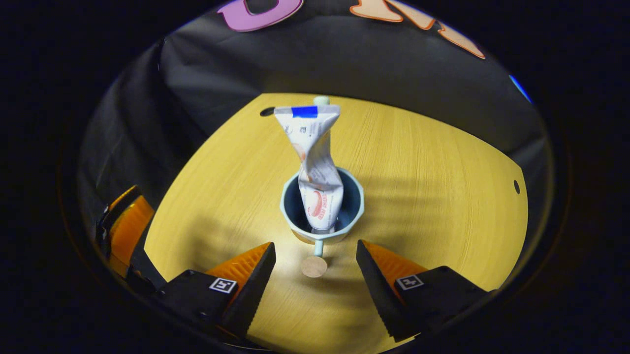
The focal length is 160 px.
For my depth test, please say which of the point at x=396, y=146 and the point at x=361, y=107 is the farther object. point at x=361, y=107
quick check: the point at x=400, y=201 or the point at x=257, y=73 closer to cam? point at x=400, y=201
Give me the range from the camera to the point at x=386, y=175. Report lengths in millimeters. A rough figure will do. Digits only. 328
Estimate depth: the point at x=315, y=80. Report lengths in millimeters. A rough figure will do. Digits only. 392
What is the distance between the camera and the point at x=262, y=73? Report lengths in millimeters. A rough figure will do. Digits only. 358
